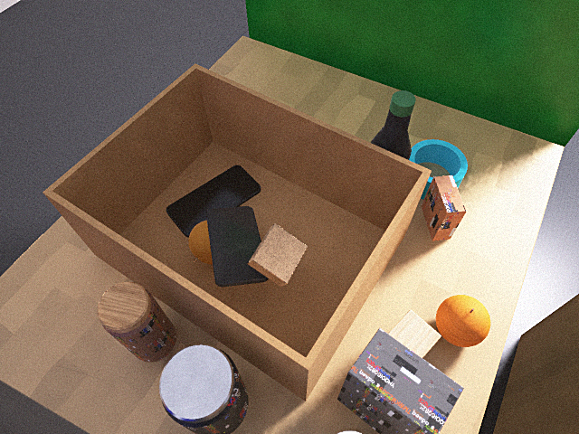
For my depth test, please say which of the phone near (212, 196) and the jar near (137, 321) is the farther object.
A. the phone
B. the jar
-> A
closer one? the spot at pixel (433, 168) / the box near (398, 389)
A. the box near (398, 389)
B. the spot at pixel (433, 168)
-> A
Say the depth of the spot at pixel (165, 316).
A. 1.116 meters
B. 2.202 meters
C. 0.566 meters
-> C
Estimate the real-world distance between the jar near (137, 321) and the phone near (212, 196).
A. 0.489 meters
B. 0.107 meters
C. 0.294 meters
D. 0.177 meters
-> C
which is deeper the spot at pixel (137, 71) or the spot at pixel (335, 360)
A. the spot at pixel (137, 71)
B. the spot at pixel (335, 360)
-> A
For the spot at pixel (441, 158) and the spot at pixel (213, 278), whose distance to the camera is larger?
A. the spot at pixel (441, 158)
B. the spot at pixel (213, 278)
-> A
Give the depth of the spot at pixel (211, 327) relative to the camera.
A. 0.571 meters
B. 0.380 meters
-> A
